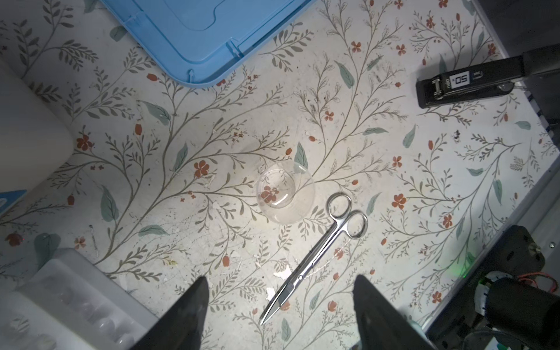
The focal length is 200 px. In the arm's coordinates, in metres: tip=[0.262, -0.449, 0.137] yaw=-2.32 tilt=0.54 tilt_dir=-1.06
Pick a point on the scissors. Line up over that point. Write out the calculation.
Scissors: at (300, 277)
Where the gripper would land: (257, 231)
Offset right in the image ≈ 0.047 m
Offset up in the image ≈ -0.049 m
Image right, in the arm's axes = (cos(yaw), sin(yaw)) = (cos(-2.32), sin(-2.32)) = (-0.681, -0.732)
Image up, in the arm's axes = (-sin(yaw), cos(yaw)) = (0.732, -0.681)
Move = offset right × image right + offset up × image up = 0.047 × (-0.681, -0.732) + (-0.049) × (0.732, -0.681) = (-0.068, -0.001) m
New position = tip + move = (0.262, -0.449) + (-0.068, -0.001) = (0.194, -0.450) m
Distance to move = √((-0.068)² + (-0.001)²) = 0.068 m
Already lined up (within 0.02 m)? 0.068 ≥ 0.02, so no
